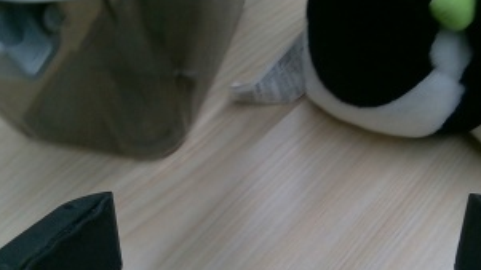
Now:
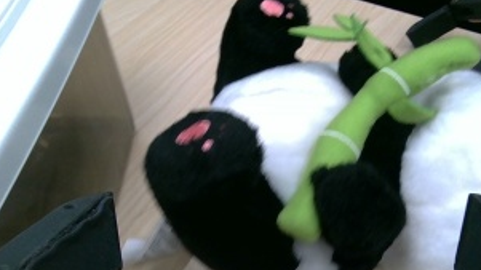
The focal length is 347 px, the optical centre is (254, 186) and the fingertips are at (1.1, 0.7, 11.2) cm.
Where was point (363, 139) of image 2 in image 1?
out of view
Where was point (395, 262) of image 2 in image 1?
out of view
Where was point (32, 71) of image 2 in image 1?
out of view
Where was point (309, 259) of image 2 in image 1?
[443, 66]
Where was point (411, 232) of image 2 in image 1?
out of view
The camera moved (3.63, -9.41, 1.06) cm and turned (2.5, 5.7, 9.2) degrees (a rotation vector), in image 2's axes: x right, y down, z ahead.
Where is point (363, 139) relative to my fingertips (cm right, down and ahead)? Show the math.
In image 1: out of view, so can't triangulate
Depth by eye ~ 15.9 cm
Right of the camera = (x - centre x) * depth / focal length = (363 - 254) * 15.9 / 347 = 5.0 cm
Down from the camera = (y - centre y) * depth / focal length = (139 - 186) * 15.9 / 347 = -2.2 cm
Offset = (right, down, depth) - fingertips = (5.0, -2.2, 15.9) - (1.1, 0.7, 11.2) = (3.9, -2.9, 4.7) cm
If I closed now, would that point be between the fingertips? no
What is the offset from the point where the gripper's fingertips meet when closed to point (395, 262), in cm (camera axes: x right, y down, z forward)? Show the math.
In image 1: out of view, so can't triangulate
Depth by eye ~ 17.0 cm
Right of the camera = (x - centre x) * depth / focal length = (395 - 254) * 17.0 / 347 = 6.9 cm
Down from the camera = (y - centre y) * depth / focal length = (262 - 186) * 17.0 / 347 = 3.7 cm
Offset = (right, down, depth) - fingertips = (6.9, 3.7, 17.0) - (1.1, 0.7, 11.2) = (5.8, 3.0, 5.8) cm
If I closed now, would that point be between the fingertips? no
